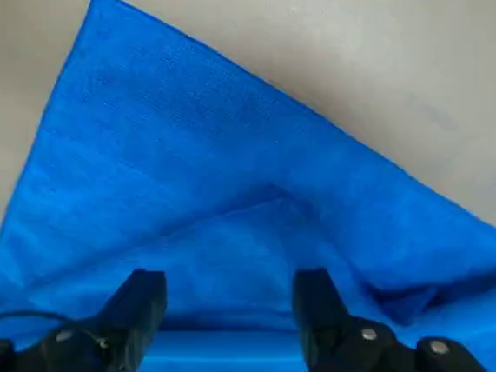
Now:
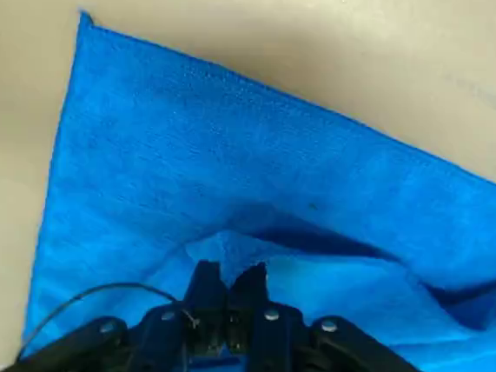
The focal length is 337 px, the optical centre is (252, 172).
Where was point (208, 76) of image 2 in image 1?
[199, 54]
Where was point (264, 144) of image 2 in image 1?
[239, 124]
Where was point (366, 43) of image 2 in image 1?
[338, 49]
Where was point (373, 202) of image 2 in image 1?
[327, 192]
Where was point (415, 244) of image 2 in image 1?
[360, 238]
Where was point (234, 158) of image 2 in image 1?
[210, 132]
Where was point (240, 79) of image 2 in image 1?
[227, 62]
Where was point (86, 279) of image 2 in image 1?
[55, 227]
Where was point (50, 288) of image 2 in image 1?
[19, 232]
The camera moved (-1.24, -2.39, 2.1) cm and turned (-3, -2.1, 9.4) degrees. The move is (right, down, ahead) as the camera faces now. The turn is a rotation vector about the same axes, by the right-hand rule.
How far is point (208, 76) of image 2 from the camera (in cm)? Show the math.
In image 1: (199, 54)
Lens distortion: small
With the camera's turn undone = (199, 54) rotated by (3, 2.1, -9.4) degrees = (190, 44)
Disparity in y = 44 − 76 = -32 px
Pixels from centre = 44 − 172 = -128 px
Depth = (focal length × move down − pixels from centre × move ahead) ÷ disparity = (337 × (-2.39) − (-128) × 2.1) ÷ (-32) = (-805.43 − (-268.8)) ÷ (-32) = -536.63 ÷ (-32) = 16.8 cm
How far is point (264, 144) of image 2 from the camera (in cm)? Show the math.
In image 1: (239, 124)
Lens distortion: small
With the camera's turn undone = (239, 124) rotated by (3, 2.1, -9.4) degrees = (242, 108)
Disparity in y = 108 − 144 = -36 px
Pixels from centre = 108 − 172 = -64 px
Depth = (focal length × move down − pixels from centre × move ahead) ÷ disparity = (337 × (-2.39) − (-64) × 2.1) ÷ (-36) = (-805.43 − (-134.4)) ÷ (-36) = -671.03 ÷ (-36) = 18.6 cm
